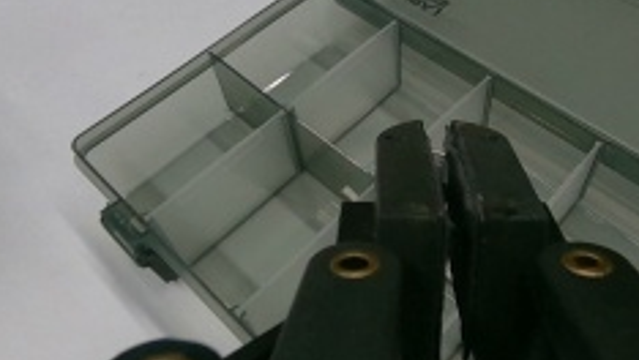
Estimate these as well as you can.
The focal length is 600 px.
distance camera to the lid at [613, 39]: 27 cm.
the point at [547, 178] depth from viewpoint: 24 cm.
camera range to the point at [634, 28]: 27 cm.
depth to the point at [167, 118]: 25 cm.
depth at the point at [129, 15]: 33 cm.
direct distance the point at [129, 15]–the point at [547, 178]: 24 cm.
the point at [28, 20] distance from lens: 34 cm.
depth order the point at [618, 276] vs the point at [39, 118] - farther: The point at [39, 118].
